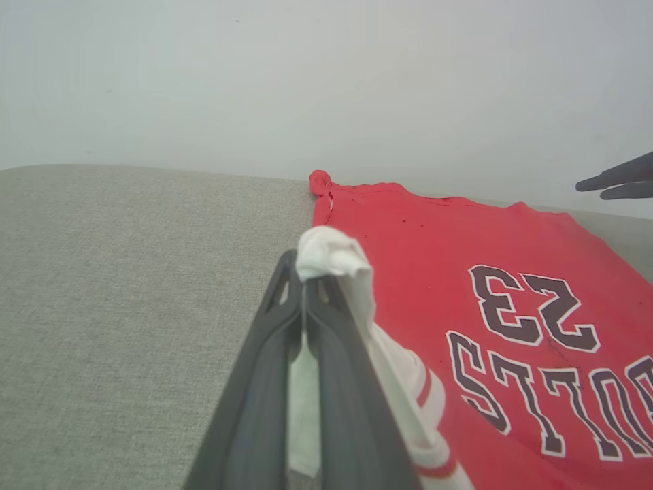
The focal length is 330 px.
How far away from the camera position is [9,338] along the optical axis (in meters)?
0.200

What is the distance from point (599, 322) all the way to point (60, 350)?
0.395m

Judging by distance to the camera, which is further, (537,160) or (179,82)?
(537,160)

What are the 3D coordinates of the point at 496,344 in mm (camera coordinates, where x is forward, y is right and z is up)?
(242, 122, -71)

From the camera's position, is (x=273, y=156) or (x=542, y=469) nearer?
(x=542, y=469)

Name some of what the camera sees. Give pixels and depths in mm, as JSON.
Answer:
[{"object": "white wall", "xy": [226, 82], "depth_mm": 518}]

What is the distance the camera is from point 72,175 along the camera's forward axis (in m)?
0.390

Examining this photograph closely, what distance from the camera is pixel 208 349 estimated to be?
0.212 m

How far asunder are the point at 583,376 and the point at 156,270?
0.320 m

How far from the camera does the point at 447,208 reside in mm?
406

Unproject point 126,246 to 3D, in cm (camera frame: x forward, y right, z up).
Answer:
(27.9, -17.2, -0.1)

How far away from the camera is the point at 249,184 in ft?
1.375

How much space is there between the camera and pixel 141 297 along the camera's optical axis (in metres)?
0.238

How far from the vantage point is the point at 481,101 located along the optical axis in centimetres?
55.1

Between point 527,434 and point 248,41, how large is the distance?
559 mm

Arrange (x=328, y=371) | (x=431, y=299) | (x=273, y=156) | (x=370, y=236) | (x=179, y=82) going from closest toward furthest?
(x=328, y=371)
(x=431, y=299)
(x=370, y=236)
(x=179, y=82)
(x=273, y=156)

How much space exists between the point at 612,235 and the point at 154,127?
69.8cm

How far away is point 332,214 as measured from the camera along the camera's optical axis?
360 millimetres
